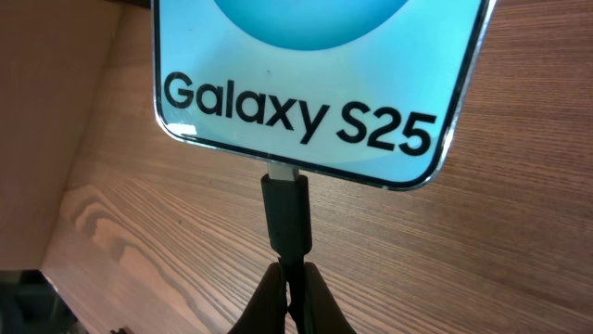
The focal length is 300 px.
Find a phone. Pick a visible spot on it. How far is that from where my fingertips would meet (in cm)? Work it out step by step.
Where the fingertips would meet: at (292, 276), depth ≈ 9.5 cm
Phone: at (313, 84), depth ≈ 6.4 cm
Ahead = object depth - fingertip depth = 6.4 - 9.5 = -3.1 cm
Right of the fingertips ≈ 0.4 cm
Down from the fingertips ≈ -5.2 cm
Total distance = √(ahead² + right² + down²) = √((-3.1)² + 0.4² + (-5.2)²) = 6.1 cm
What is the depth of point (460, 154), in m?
0.264
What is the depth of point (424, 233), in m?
0.267
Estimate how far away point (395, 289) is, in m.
0.271
